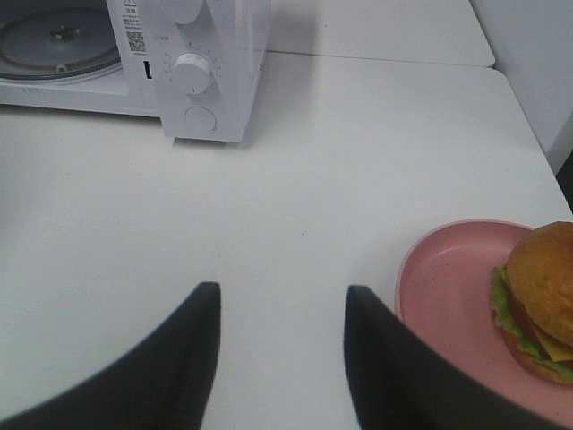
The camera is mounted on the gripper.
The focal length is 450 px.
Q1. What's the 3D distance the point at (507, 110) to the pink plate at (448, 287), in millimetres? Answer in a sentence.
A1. The straight-line distance between the point at (507, 110) and the pink plate at (448, 287) is 299 mm.

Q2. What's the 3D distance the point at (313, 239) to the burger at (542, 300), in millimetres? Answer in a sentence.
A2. The straight-line distance between the point at (313, 239) and the burger at (542, 300) is 202 mm.

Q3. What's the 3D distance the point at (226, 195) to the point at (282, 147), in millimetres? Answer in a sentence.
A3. The straight-line distance between the point at (226, 195) and the point at (282, 147) is 99 mm.

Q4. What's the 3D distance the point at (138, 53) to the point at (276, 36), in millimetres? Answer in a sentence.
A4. The straight-line distance between the point at (138, 53) and the point at (276, 36) is 325 mm.

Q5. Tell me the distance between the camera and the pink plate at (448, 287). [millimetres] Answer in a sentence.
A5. The pink plate at (448, 287) is at a depth of 388 mm.

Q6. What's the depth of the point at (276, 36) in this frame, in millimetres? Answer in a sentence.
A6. In camera coordinates, the point at (276, 36) has a depth of 714 mm.

